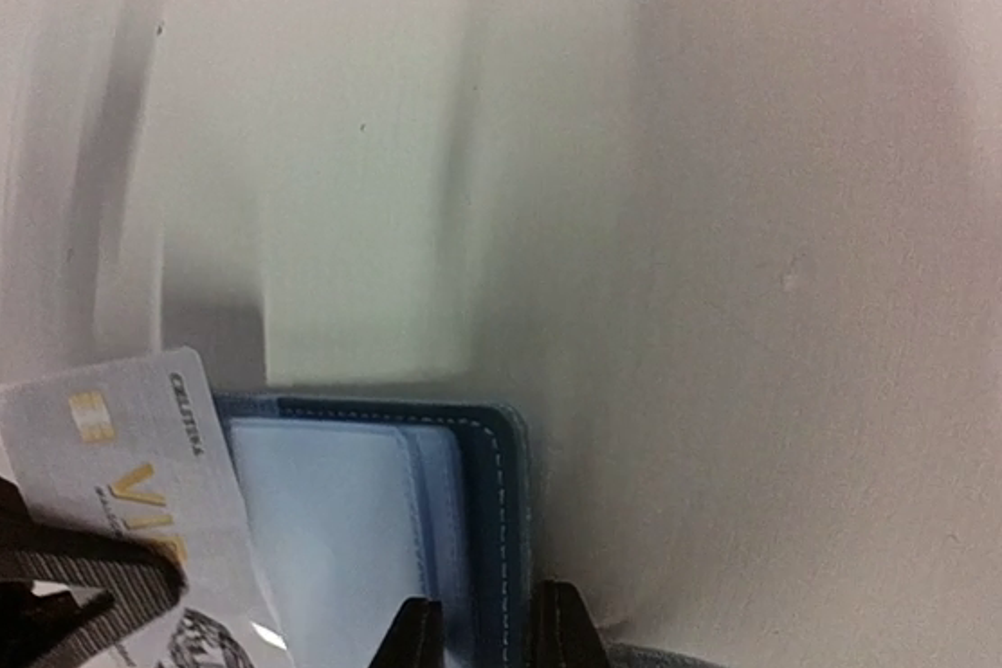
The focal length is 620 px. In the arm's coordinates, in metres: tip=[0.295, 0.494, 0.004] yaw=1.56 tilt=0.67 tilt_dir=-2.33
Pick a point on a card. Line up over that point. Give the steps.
Card: at (139, 496)
Spot straight below the gripper: (473, 622)
Gap right in the image ~ -0.074 m
Gap up in the image ~ 0.012 m
Image right, in the arm's axes = (cos(yaw), sin(yaw)) = (cos(1.56), sin(1.56)) = (0.011, 1.000)
Image up, in the arm's axes = (-sin(yaw), cos(yaw)) = (-1.000, 0.011)
Move = gap right * image right + gap up * image up = -0.074 * (0.011, 1.000) + 0.012 * (-1.000, 0.011) = (-0.013, -0.074) m
New position = tip + move = (0.295, 0.494) + (-0.013, -0.074) = (0.282, 0.420) m
Length of the move = sqrt((-0.013)**2 + (-0.074)**2) = 0.075 m
Lined up before the move (within 0.02 m)? 0.075 >= 0.02, so no
